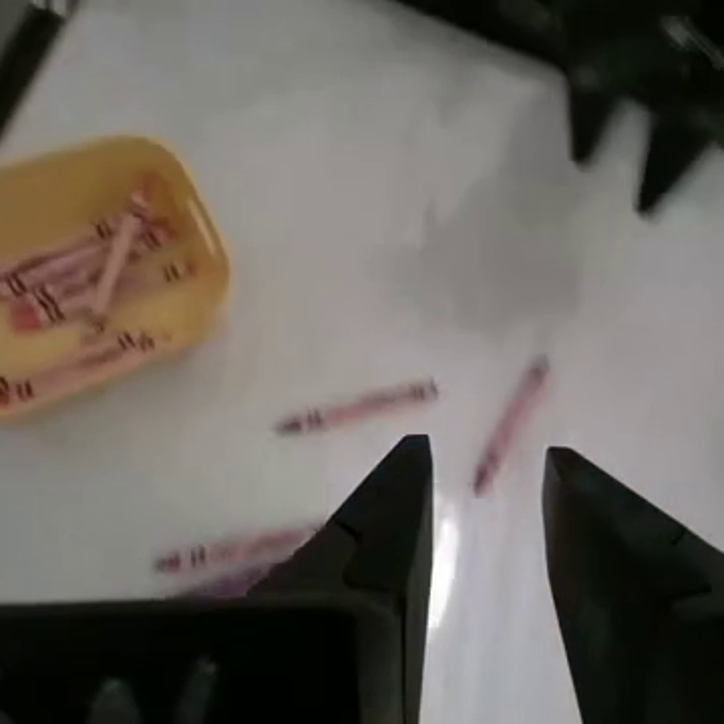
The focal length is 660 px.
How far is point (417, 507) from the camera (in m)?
0.08
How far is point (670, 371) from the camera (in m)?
0.44
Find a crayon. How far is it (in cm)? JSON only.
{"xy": [507, 421], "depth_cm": 39.6}
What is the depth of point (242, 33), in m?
0.42
